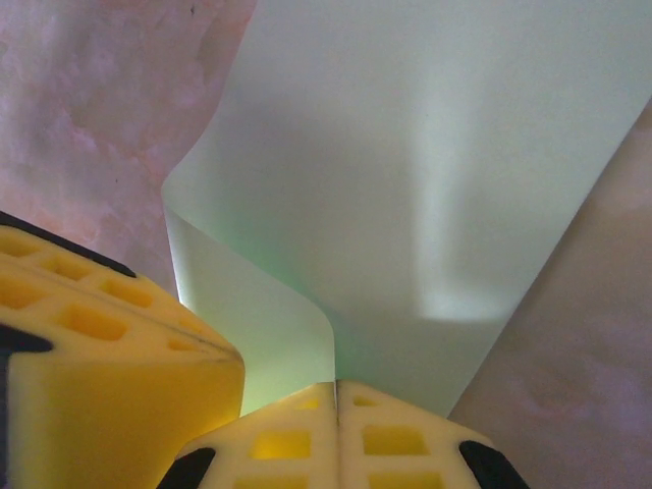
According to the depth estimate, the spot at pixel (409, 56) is 0.090 m from the camera.
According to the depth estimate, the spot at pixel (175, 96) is 0.132 m from the camera.
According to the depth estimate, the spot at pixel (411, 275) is 0.089 m from the camera.
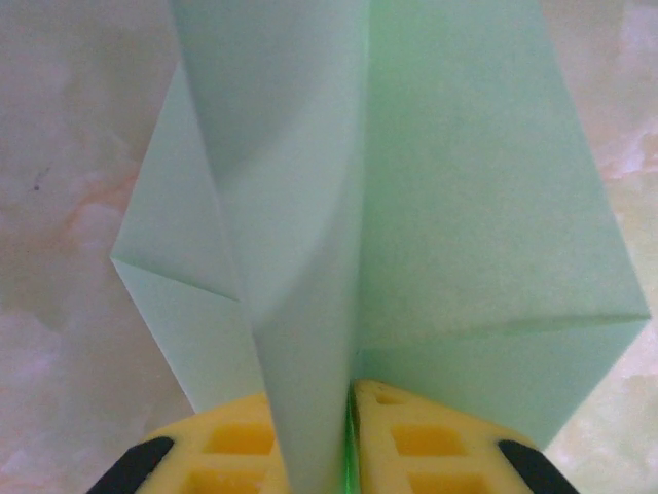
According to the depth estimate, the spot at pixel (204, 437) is 0.066 m from the camera.
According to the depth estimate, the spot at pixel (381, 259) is 0.092 m from the camera.
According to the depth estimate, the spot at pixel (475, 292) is 0.096 m from the camera.
